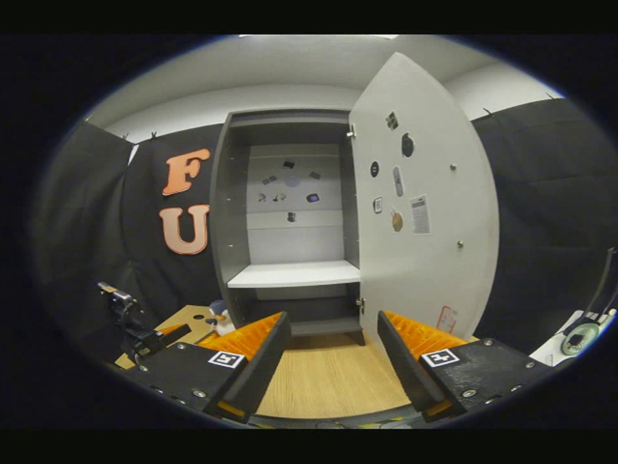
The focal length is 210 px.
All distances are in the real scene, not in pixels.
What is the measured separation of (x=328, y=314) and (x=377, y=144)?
666 millimetres

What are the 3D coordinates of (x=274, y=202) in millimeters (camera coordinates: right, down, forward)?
(-155, -148, 900)

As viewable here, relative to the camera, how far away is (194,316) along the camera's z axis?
81.2 centimetres

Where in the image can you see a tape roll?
[579,335]

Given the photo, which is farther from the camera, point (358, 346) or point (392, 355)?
point (358, 346)

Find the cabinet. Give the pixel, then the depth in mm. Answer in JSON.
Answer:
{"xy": [289, 225], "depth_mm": 901}

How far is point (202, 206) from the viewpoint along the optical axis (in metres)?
1.030

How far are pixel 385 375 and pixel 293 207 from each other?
2.631ft

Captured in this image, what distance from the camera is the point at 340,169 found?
2.844 feet

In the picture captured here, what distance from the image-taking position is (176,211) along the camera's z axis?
101.4cm

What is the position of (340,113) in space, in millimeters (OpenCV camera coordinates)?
(95, -455, 581)

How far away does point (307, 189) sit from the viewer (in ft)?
2.960

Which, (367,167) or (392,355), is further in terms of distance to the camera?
(367,167)

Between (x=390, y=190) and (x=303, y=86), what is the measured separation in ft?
4.197

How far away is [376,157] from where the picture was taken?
0.375 meters

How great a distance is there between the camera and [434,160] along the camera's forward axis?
0.194 metres

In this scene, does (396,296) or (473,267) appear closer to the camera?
(473,267)

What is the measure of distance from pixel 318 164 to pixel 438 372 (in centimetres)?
94.9

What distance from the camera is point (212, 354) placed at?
72mm
